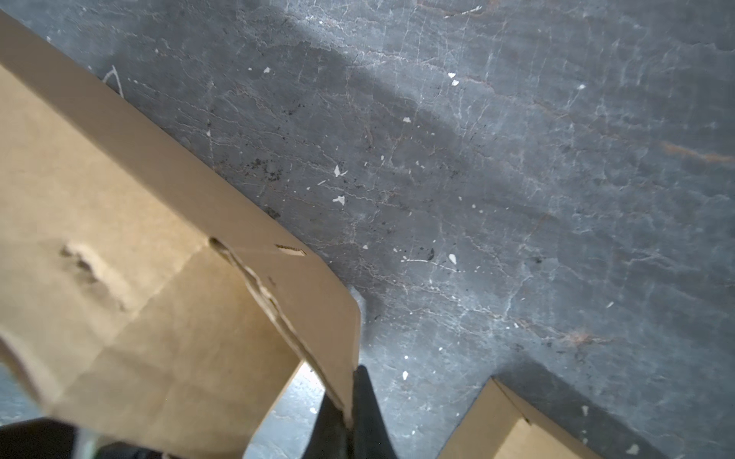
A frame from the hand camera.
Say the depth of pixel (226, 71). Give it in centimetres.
24.5 centimetres.

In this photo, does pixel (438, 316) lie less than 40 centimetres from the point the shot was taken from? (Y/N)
Y.

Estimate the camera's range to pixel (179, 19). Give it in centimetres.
24.9 centimetres.

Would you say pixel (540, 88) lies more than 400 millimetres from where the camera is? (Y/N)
N.

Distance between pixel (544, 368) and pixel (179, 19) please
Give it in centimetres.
44.9 centimetres.

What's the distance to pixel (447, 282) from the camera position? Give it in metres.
0.227 metres.

